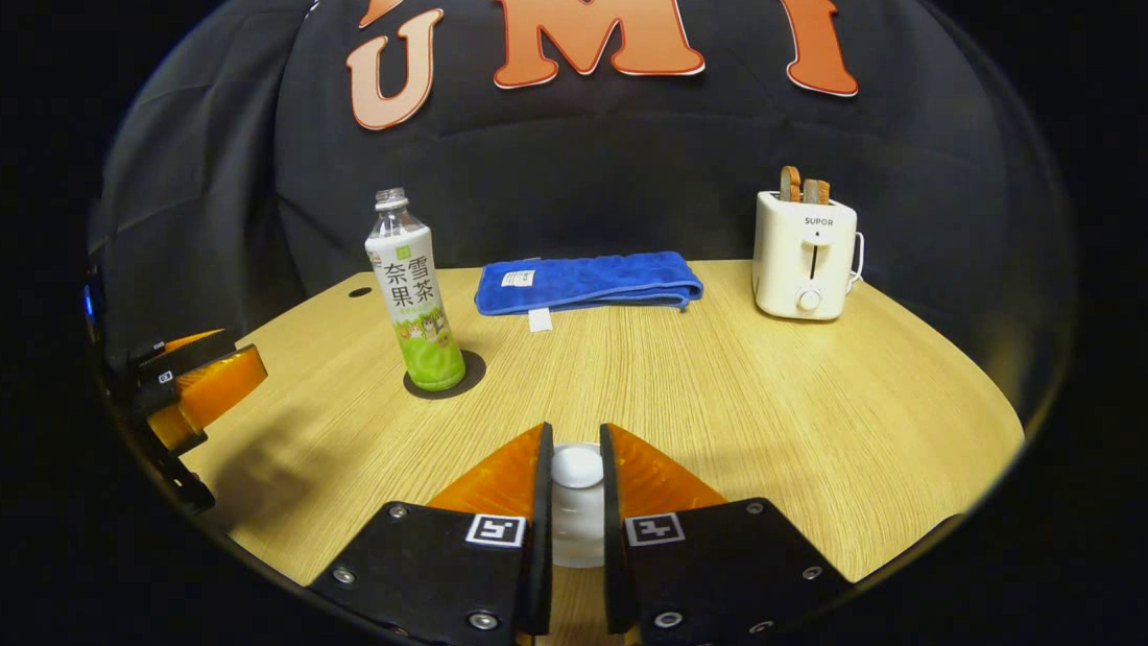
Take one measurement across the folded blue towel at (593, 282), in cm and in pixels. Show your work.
Physical span ≈ 36.5 cm
Edge pixels: (478, 287), (699, 278)
Apparent span = √((699 − 478)² + (287 − 278)²) = 221 px
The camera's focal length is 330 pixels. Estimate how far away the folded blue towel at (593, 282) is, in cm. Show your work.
Depth = focal length × physical span / apparent span = 330 × 36.5 / 221 = 54.5 cm
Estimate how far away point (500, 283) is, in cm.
56.0
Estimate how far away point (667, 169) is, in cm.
53.6
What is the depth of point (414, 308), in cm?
27.7
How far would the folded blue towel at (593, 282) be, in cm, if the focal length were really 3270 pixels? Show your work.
Depth = focal length × physical span / apparent span = 3270 × 36.5 / 221 = 540.1 cm
